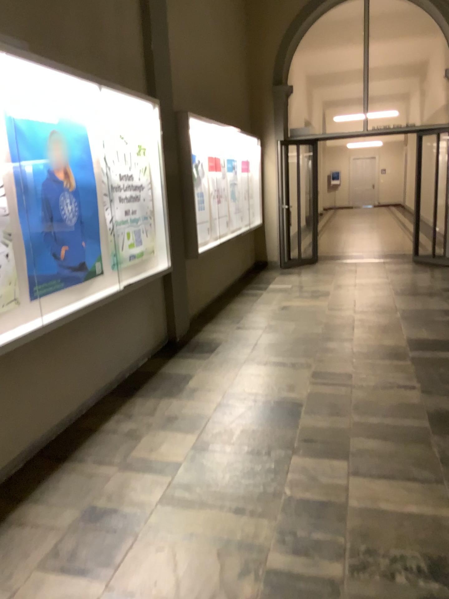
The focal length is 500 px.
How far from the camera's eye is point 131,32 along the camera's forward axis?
4.07 m

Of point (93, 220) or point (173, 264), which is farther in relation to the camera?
point (173, 264)

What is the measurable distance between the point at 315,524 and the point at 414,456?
79 centimetres

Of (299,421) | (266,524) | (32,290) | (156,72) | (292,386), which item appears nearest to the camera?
(266,524)

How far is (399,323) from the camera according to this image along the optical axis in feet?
16.1

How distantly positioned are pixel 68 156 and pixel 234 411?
1.95 meters

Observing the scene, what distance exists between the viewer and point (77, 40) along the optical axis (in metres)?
3.31

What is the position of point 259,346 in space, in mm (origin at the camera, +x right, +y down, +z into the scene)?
(327, 483, 4488)

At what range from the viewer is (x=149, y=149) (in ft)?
14.0

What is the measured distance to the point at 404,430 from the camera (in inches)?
115

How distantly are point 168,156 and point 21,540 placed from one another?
3412 millimetres

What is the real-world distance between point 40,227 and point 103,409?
1327 millimetres

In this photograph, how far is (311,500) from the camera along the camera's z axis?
2.33 metres

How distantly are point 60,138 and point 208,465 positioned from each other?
6.98ft

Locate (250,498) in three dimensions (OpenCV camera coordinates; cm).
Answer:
(13, 98, 237)

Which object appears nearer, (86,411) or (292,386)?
(86,411)

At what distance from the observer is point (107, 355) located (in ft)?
12.3

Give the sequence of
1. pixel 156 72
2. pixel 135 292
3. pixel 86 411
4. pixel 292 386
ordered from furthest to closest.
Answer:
pixel 156 72 → pixel 135 292 → pixel 292 386 → pixel 86 411

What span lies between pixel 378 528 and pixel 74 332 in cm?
214

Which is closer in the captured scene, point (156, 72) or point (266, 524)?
point (266, 524)

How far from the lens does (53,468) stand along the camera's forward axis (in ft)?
8.83

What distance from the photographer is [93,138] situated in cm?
342

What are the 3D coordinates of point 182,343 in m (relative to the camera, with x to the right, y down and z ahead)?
(-0.40, 0.49, 4.76)
